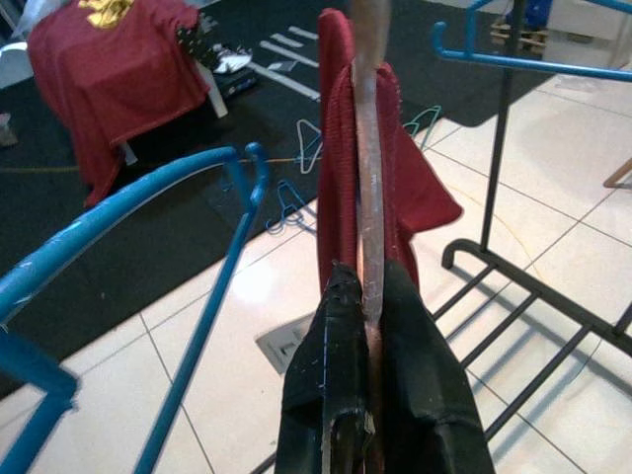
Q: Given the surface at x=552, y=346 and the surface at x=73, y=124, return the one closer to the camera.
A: The surface at x=552, y=346.
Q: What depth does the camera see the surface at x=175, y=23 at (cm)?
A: Approx. 121.7 centimeters.
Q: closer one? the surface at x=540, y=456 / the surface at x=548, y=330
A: The surface at x=540, y=456.
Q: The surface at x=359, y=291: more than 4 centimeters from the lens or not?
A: Yes.
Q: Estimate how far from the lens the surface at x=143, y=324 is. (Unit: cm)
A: Approx. 100.8 centimeters.
